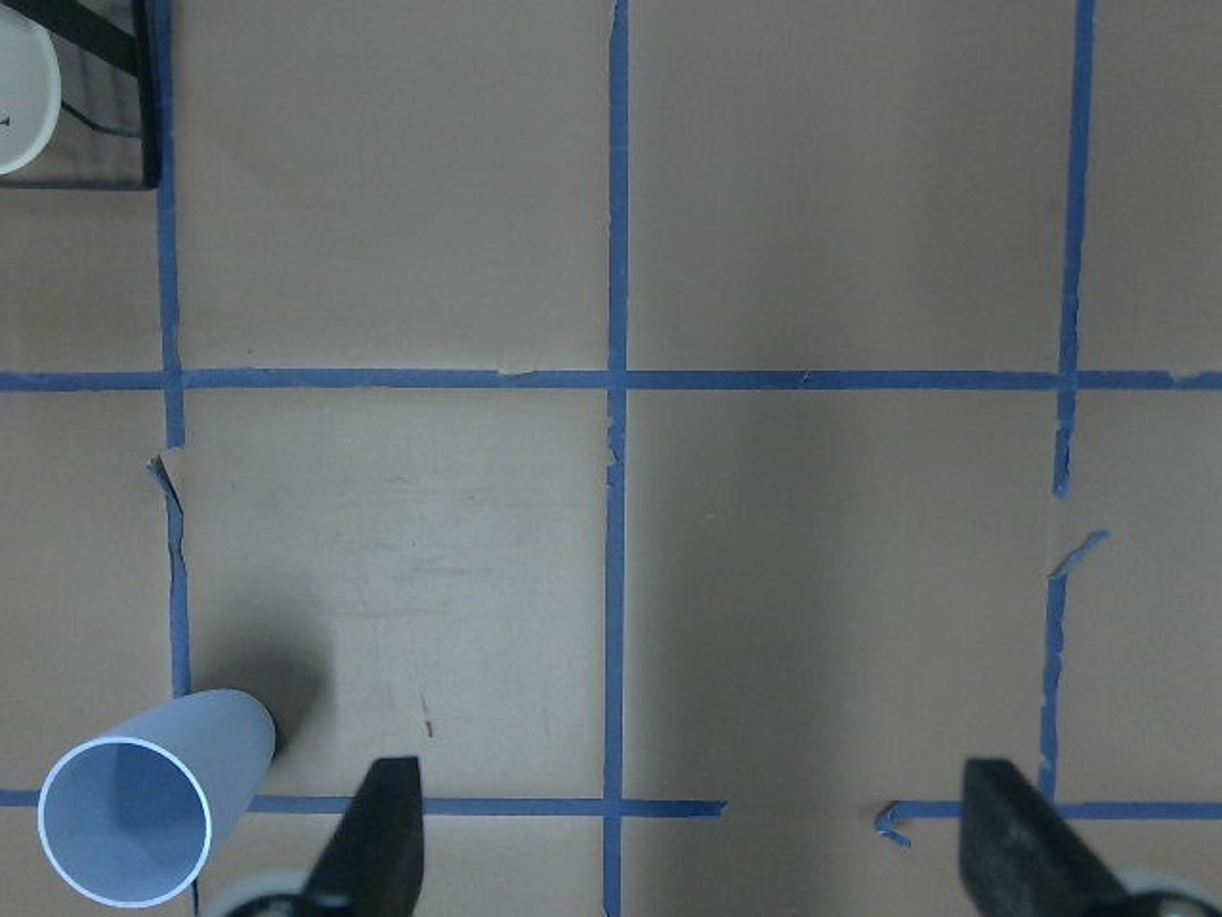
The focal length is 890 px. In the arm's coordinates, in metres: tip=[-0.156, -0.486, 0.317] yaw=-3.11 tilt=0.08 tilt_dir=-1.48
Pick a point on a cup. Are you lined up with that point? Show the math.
Cup: pixel (142, 801)
Going straight down, the gripper lands at: (647, 547)
Gap right in the image ≈ -0.260 m
Gap up in the image ≈ -0.120 m
Image right, in the arm's axes = (cos(yaw), sin(yaw)) = (cos(-3.11), sin(-3.11)) = (-1.000, -0.032)
Image up, in the arm's axes = (-sin(yaw), cos(yaw)) = (0.032, -1.000)
Move = gap right · image right + gap up · image up = -0.260 · (-1.000, -0.032) + (-0.120) · (0.032, -1.000) = (0.256, 0.128) m
Target = tip + move = (-0.156, -0.486) + (0.256, 0.128) = (0.100, -0.358) m
Length of the move = √(0.256² + 0.128²) = 0.286 m
Lined up (within 0.02 m)? 0.286 ≥ 0.02, so no
